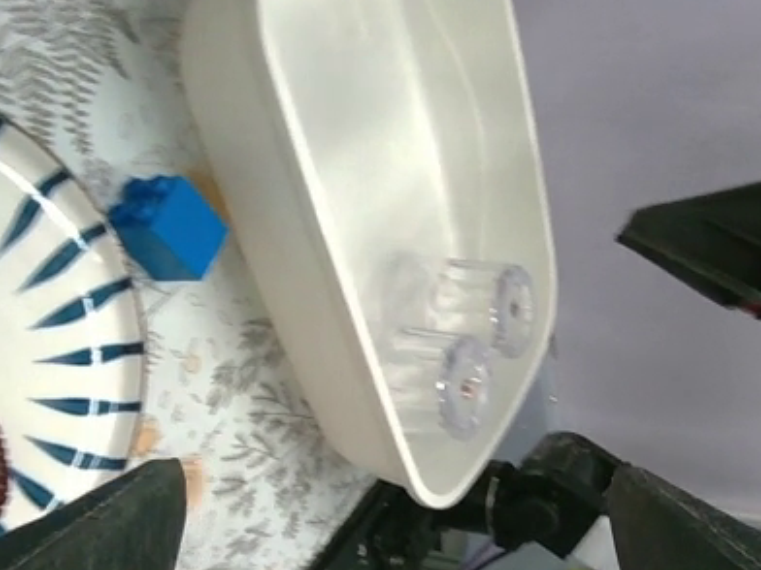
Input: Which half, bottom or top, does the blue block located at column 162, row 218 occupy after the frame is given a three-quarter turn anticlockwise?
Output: top
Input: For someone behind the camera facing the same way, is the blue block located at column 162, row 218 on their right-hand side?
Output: no
